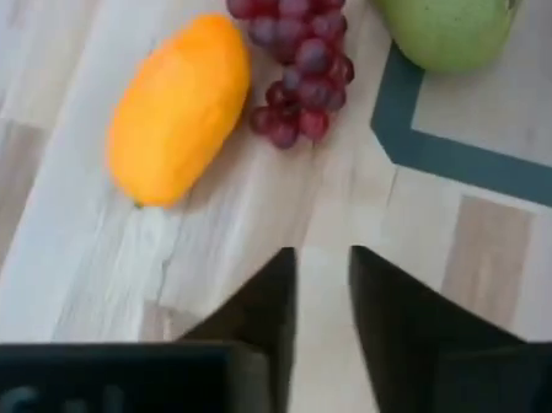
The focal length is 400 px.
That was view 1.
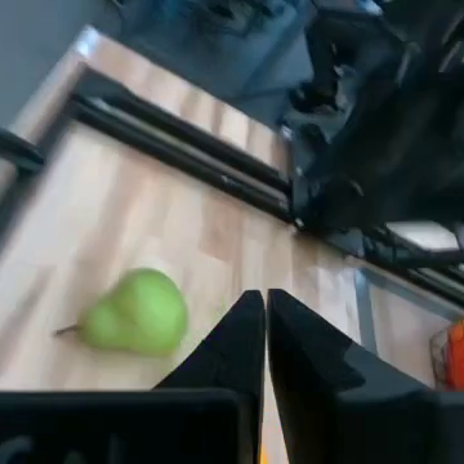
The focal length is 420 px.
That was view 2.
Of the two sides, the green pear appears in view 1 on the right.
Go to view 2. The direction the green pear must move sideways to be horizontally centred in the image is right.
